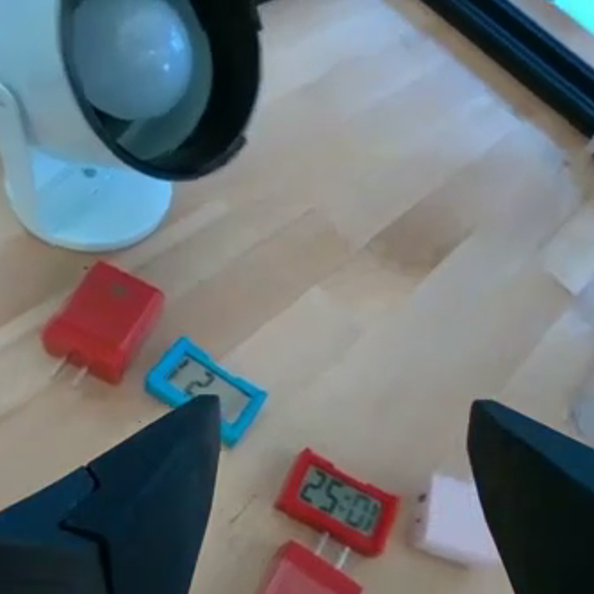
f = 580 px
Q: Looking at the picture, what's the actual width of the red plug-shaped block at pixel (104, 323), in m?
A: My estimate is 0.046m.
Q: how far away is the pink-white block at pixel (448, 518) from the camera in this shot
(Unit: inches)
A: I'd say 12.5in.
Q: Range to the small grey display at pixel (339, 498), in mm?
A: I'd say 321mm.
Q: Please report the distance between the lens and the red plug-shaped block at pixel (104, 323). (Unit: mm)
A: Looks like 316mm.
